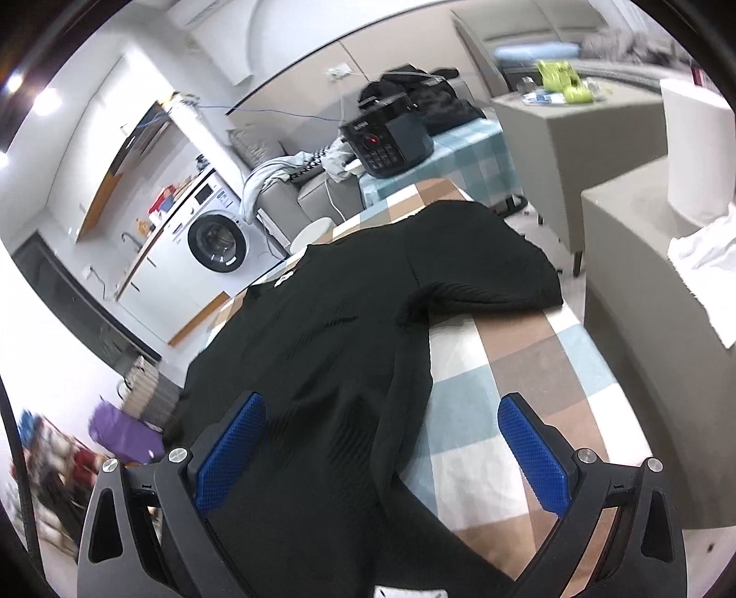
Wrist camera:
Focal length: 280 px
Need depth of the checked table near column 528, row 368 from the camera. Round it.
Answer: approx. 22 centimeters
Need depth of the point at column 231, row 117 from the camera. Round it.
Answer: approx. 184 centimeters
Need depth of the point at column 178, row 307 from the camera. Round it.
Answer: approx. 244 centimeters
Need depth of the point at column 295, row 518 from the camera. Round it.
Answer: approx. 21 centimeters
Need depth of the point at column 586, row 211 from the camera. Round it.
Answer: approx. 24 centimeters
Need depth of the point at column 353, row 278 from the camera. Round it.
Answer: approx. 42 centimeters
